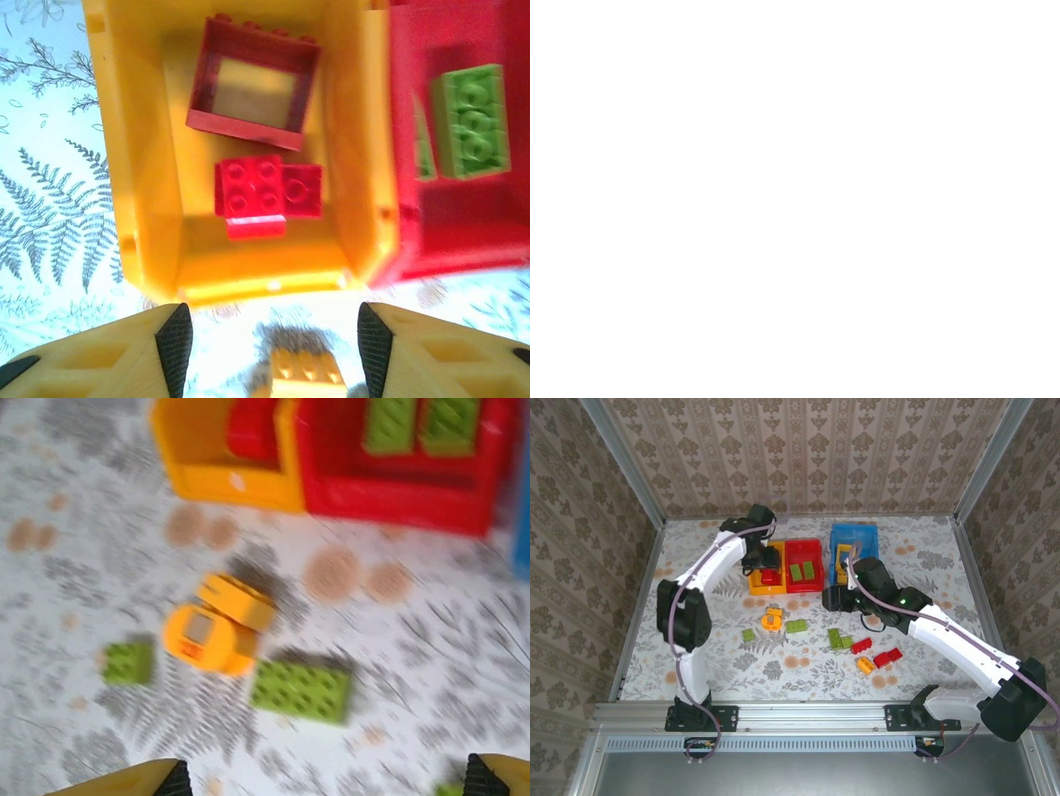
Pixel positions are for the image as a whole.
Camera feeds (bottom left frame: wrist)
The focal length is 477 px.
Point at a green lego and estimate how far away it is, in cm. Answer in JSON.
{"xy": [303, 688], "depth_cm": 29.7}
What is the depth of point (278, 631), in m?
0.339
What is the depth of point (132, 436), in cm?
46.1
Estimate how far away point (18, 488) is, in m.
0.514
